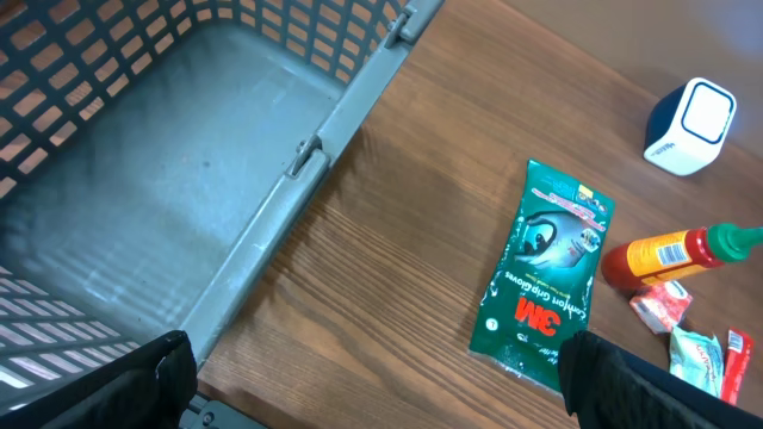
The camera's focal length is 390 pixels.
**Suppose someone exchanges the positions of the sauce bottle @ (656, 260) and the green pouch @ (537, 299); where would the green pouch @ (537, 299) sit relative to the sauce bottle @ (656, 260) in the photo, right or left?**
right

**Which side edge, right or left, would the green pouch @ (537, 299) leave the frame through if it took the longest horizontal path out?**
left

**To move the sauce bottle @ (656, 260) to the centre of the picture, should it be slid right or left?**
left

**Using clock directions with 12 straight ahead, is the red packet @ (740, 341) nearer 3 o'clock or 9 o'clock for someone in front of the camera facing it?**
9 o'clock

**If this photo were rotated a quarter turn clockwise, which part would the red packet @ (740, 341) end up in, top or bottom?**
bottom

